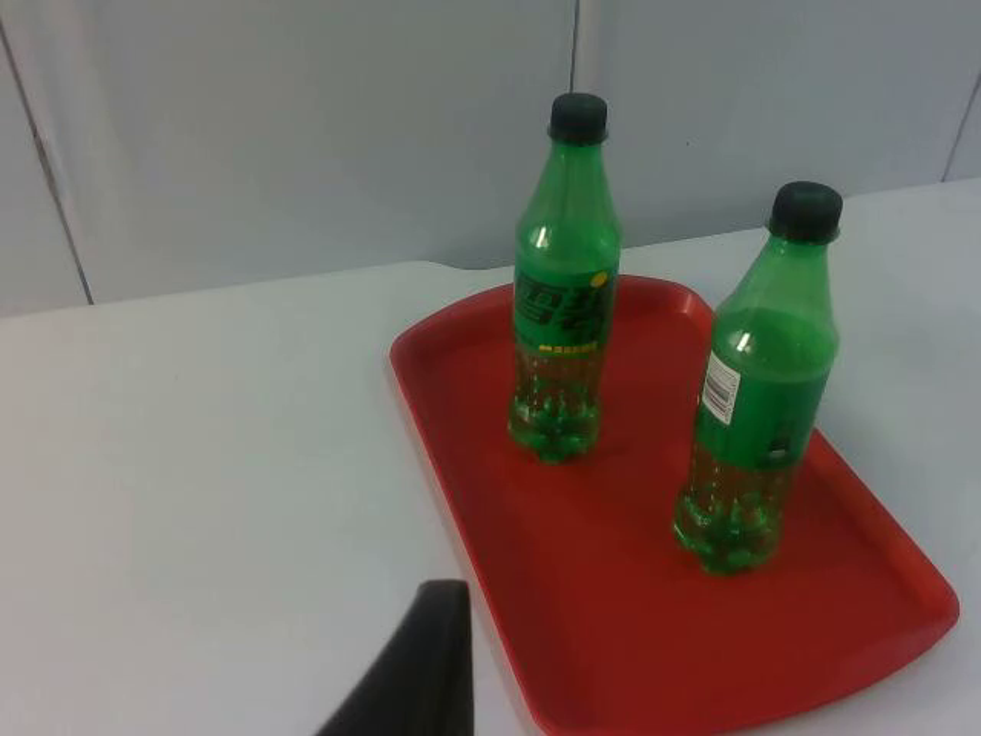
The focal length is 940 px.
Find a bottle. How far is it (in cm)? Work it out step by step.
Pixel: (774, 333)
Opposite edges: (709, 360), (820, 394)
Apparent size = sqrt((820 - 709)^2 + (394 - 360)^2) = 116 px
Actual size: about 5.5 cm
Depth = focal length * actual size / apparent size = 940 * 5.5 / 116 = 44.6 cm
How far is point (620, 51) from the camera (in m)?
0.734
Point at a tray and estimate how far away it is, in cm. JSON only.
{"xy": [624, 640], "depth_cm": 52.1}
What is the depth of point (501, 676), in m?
0.501
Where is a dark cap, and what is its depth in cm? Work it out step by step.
Pixel: (577, 123)
Opposite edges: (551, 118), (606, 118)
Apparent size = 606 - 551 = 55 px
Actual size: about 2.8 cm
Depth = focal length * actual size / apparent size = 940 * 2.8 / 55 = 47.9 cm
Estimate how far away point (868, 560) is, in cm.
56.5
